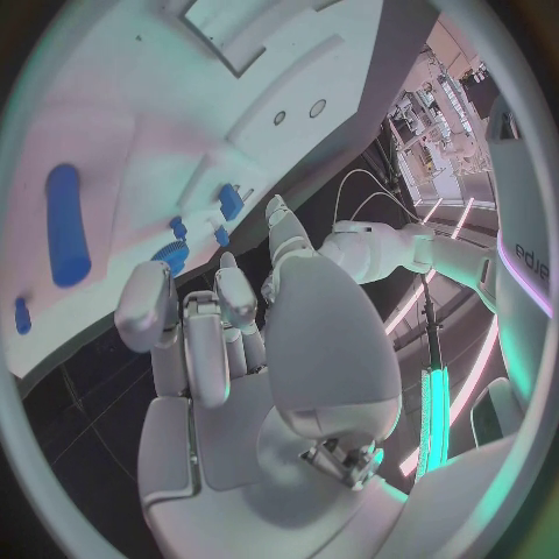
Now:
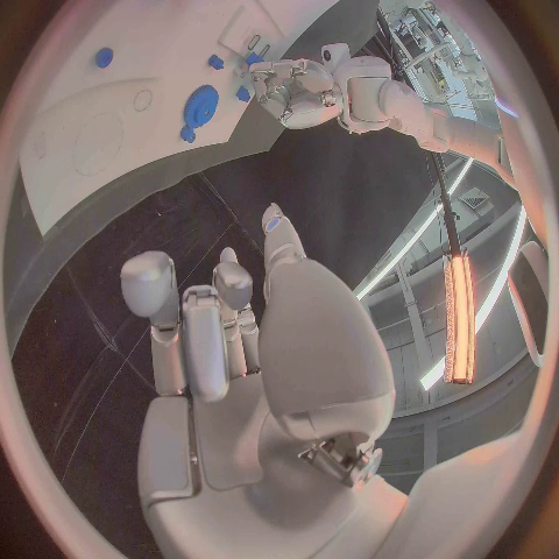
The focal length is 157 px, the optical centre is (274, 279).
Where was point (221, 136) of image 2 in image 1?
[199, 261]
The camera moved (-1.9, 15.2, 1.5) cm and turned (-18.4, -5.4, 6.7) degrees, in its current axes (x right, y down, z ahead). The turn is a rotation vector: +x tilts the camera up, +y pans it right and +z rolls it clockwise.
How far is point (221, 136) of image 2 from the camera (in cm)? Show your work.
Same point in image 1: (199, 261)
Lens distortion: too large to triangulate
Depth ≈ 29.9 cm
